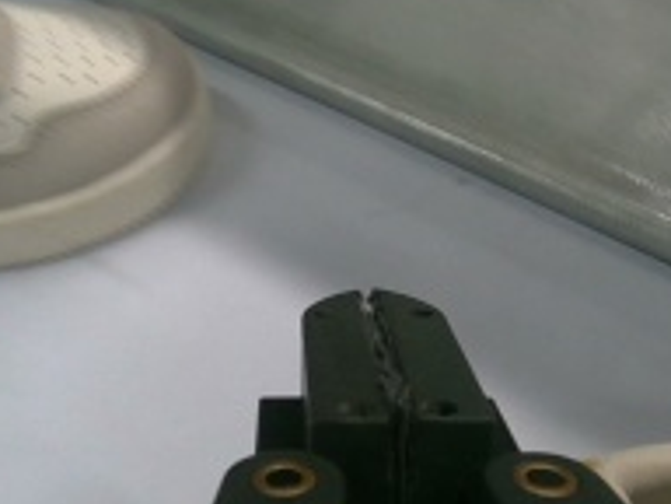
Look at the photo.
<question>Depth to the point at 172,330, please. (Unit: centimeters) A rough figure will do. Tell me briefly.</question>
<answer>Relative to the camera, the point at 172,330 sits at a depth of 18 cm.</answer>
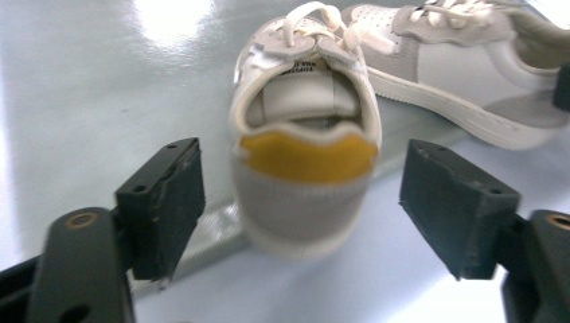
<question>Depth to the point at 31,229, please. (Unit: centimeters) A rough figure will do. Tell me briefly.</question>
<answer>Relative to the camera, the point at 31,229 sits at a depth of 14 cm.</answer>
